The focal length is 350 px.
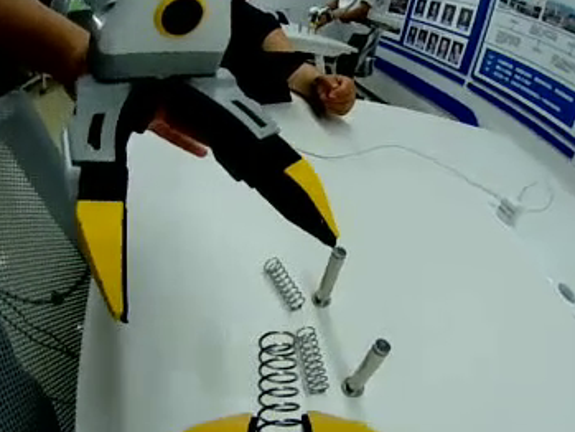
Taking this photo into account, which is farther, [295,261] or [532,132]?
[532,132]

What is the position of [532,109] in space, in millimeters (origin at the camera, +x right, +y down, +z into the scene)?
(1752, -813, 1958)

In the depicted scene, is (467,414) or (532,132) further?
(532,132)

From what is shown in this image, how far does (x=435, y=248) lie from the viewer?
1.315 feet

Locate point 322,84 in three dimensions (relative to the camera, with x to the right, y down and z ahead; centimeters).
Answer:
(7.0, -26.6, 66.7)

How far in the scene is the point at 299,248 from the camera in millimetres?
351

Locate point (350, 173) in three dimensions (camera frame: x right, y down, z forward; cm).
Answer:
(9.3, -6.4, 51.3)

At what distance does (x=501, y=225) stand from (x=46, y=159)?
62.8 centimetres

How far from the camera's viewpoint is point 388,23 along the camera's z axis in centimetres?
360.6

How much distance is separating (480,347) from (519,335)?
71 mm

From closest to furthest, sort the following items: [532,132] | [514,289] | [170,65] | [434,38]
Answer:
[170,65] → [514,289] → [532,132] → [434,38]

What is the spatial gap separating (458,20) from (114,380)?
136.14 inches

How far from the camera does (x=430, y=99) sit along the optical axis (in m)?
3.087

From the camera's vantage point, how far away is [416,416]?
217 millimetres

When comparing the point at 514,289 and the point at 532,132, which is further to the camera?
the point at 532,132

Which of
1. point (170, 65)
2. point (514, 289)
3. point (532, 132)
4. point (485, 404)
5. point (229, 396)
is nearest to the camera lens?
point (170, 65)

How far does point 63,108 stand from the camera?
2494 mm

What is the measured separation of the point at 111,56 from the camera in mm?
149

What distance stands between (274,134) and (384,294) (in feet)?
0.654

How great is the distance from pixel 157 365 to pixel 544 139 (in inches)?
102.50

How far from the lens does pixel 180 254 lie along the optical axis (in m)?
0.310

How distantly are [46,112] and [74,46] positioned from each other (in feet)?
9.957

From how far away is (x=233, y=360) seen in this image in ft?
0.766
